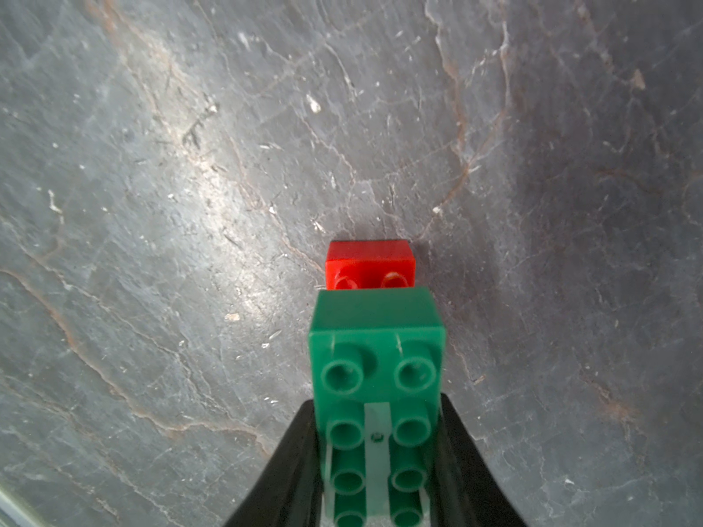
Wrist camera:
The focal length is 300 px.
Operator: Hey, which is nearer the camera, the point at (x=597, y=68) or the point at (x=608, y=356)?
[A] the point at (x=597, y=68)
[B] the point at (x=608, y=356)
Robot: [A]
Operator: What is the distance between the camera and the point at (x=598, y=172)?
[A] 10.2 centimetres
[B] 3.4 centimetres
[C] 5.9 centimetres
Robot: [A]
Operator: camera to the point at (x=648, y=19) longer than camera to the point at (x=541, y=494)?
[A] No
[B] Yes
Robot: [A]
Operator: Along the viewing direction, how far away is the point at (x=410, y=224)?
[A] 17.1 centimetres
[B] 11.1 centimetres
[C] 26.2 centimetres
[D] 40.3 centimetres
Robot: [B]
Operator: Estimate the distance from the camera to the point at (x=221, y=454).
[A] 9.2 centimetres
[B] 5.2 centimetres
[C] 28.3 centimetres
[D] 16.1 centimetres
Robot: [D]
Operator: Estimate how far the point at (x=541, y=494) lies from the point at (x=410, y=224) in the physical scene.
[A] 8.9 centimetres
[B] 72.3 centimetres
[C] 17.8 centimetres
[D] 35.9 centimetres
Robot: [C]
